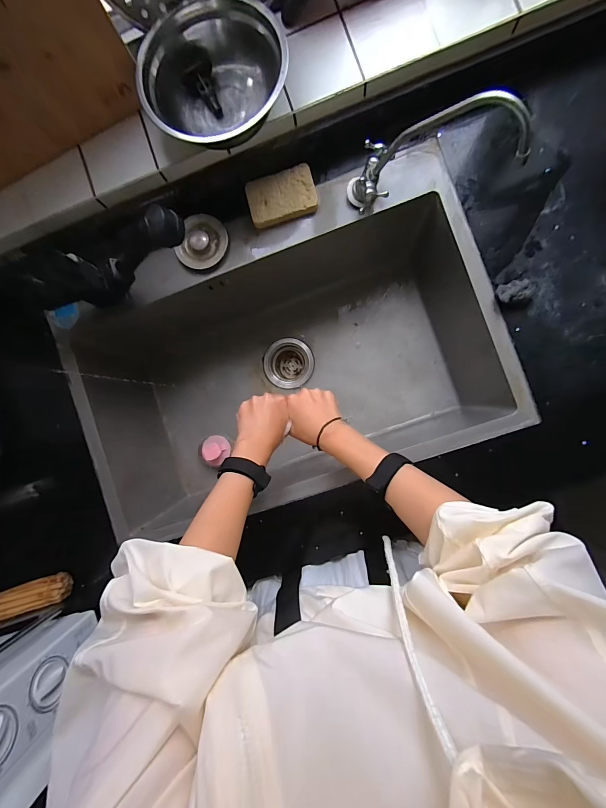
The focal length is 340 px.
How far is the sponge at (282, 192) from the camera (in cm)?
51.9
